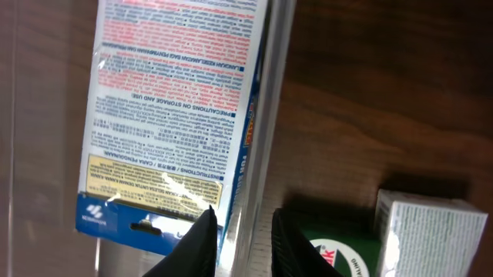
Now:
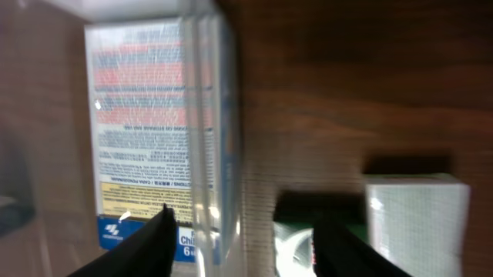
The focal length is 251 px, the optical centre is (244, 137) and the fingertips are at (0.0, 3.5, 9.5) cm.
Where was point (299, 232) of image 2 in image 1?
[313, 242]
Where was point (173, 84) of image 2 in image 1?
[203, 55]
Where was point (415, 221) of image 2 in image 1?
[431, 245]
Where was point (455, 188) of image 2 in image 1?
[479, 217]
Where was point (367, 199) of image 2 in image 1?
[386, 215]
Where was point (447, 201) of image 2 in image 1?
[468, 228]
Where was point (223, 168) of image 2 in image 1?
[238, 159]
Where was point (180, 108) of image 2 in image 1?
[205, 85]
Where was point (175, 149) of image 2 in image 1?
[189, 131]
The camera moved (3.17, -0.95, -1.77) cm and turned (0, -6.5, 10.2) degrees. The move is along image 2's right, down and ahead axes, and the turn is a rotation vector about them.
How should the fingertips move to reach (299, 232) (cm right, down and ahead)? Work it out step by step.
Match in image 1: (313, 242)
Lens distortion: small
Without the rotation = (313, 242) rotated by (0, 6.5, -10.2) degrees = (363, 229)
Disparity in x = 363 − 299 = 64 px
Pixels from centre = 363 − 244 = 119 px
Depth = (focal length × move right − pixels from centre × move ahead) ÷ disparity = (251 × 3.17 − 119 × (-1.77)) ÷ 64 = (795.67 − (-210.63)) ÷ 64 = 1006.3 ÷ 64 = 15.7 cm
Right of the camera = (x − centre x) × depth ÷ focal length = (299 − 244) × 15.7 ÷ 251 = 3.4 cm
Down from the camera = (y − centre y) × depth ÷ focal length = (232 − 137) × 15.7 ÷ 251 = 5.9 cm
Offset = (right, down, depth) − fingertips = (3.4, 5.9, 15.7) − (0.0, 3.5, 9.5) = (3.4, 2.4, 6.2) cm
Would closing now pinch that exact spot? no
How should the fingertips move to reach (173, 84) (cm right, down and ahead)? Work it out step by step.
Match in image 1: (203, 55)
Lens distortion: small
Without the rotation = (203, 55) rotated by (0, 6.5, -10.2) degrees = (218, 62)
Disparity in x = 218 − 173 = 45 px
Pixels from centre = 218 − 244 = -26 px
Depth = (focal length × move right − pixels from centre × move ahead) ÷ disparity = (251 × 3.17 − (-26) × (-1.77)) ÷ 45 = (795.67 − 46.02) ÷ 45 = 749.65 ÷ 45 = 16.7 cm
Right of the camera = (x − centre x) × depth ÷ focal length = (173 − 244) × 16.7 ÷ 251 = -4.7 cm
Down from the camera = (y − centre y) × depth ÷ focal length = (84 − 137) × 16.7 ÷ 251 = -3.5 cm
Offset = (right, down, depth) − fingertips = (-4.7, -3.5, 16.7) − (0.0, 3.5, 9.5) = (-4.7, -7.0, 7.2) cm
Would closing now pinch that exact spot? no
